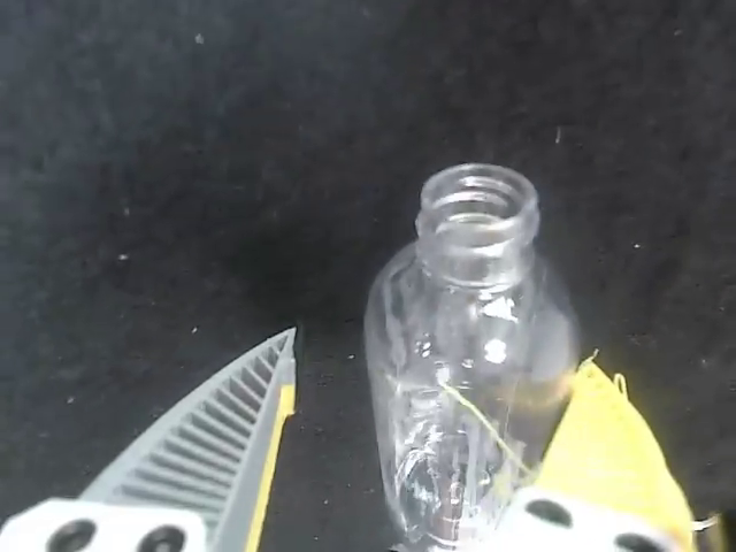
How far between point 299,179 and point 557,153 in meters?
0.050

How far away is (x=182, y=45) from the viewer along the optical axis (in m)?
0.078

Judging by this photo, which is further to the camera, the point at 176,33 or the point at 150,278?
the point at 150,278

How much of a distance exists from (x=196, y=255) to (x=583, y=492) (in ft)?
0.261

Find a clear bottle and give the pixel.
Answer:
[473,334]

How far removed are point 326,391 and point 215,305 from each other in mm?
43

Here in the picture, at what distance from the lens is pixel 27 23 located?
0.237ft

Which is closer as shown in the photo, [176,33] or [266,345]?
[176,33]

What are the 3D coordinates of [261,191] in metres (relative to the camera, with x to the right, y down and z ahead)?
(-0.017, -0.014, 0.096)

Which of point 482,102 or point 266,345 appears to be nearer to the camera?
point 482,102

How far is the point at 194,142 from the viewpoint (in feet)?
0.288

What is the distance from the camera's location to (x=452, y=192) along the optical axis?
100 mm

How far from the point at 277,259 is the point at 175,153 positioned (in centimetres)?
3.0

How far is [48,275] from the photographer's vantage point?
101 mm

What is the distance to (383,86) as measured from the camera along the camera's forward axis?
87mm

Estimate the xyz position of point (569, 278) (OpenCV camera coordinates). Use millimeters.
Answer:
(52, 2, 126)

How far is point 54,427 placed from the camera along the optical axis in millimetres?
131

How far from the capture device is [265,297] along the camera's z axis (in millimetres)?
114
